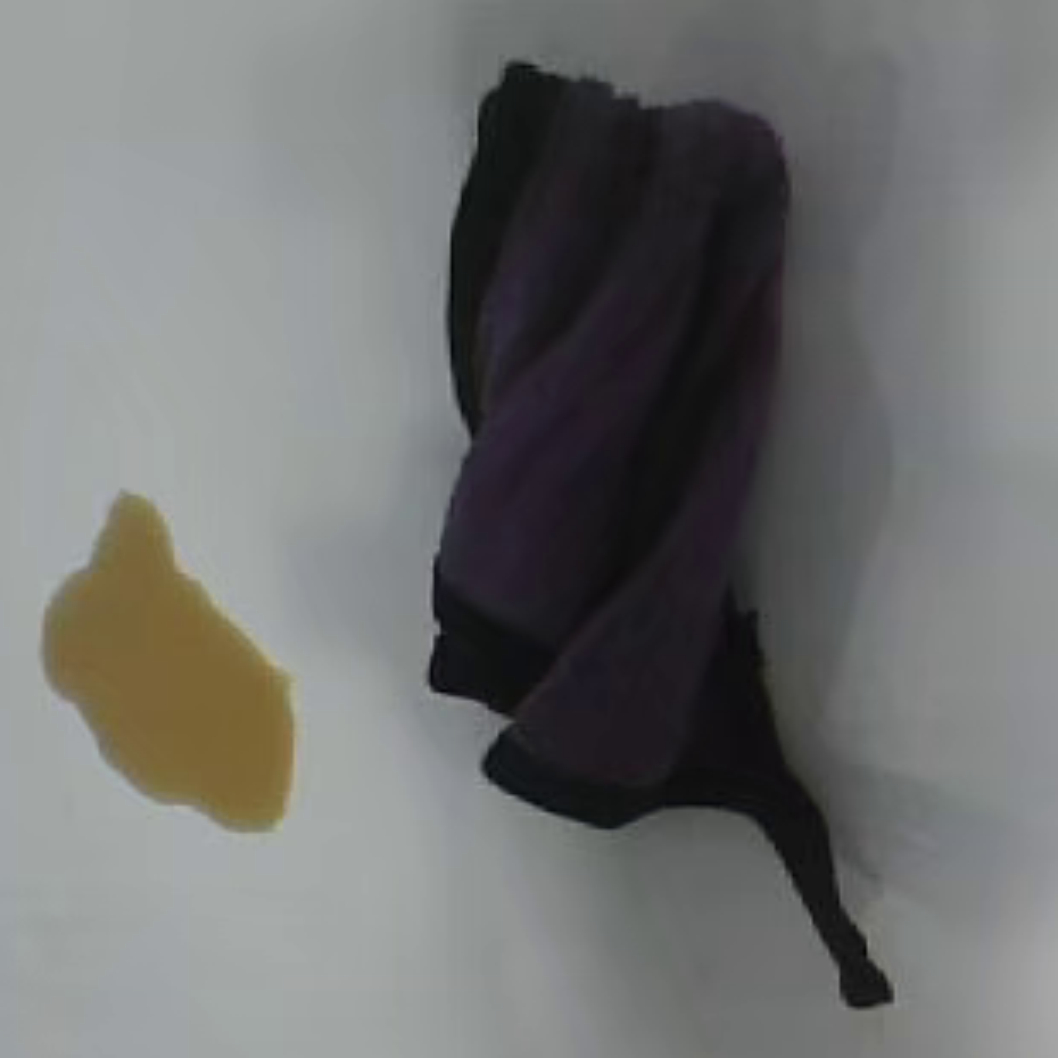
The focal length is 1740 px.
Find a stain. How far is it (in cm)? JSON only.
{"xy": [186, 701], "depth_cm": 35.1}
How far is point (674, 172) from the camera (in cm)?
25.1
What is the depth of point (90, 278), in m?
0.347
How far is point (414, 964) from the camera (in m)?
0.335
